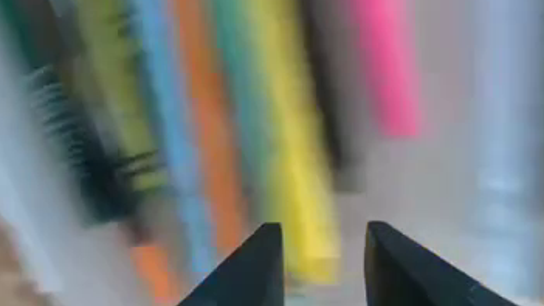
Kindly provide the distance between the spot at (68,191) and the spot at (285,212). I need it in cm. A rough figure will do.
7cm.

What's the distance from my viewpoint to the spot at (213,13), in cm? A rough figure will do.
13cm.

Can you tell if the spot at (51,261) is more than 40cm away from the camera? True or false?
False.

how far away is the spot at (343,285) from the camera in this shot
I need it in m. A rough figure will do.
0.18m.

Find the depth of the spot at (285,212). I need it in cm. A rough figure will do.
16cm.

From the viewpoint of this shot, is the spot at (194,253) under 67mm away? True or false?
False.

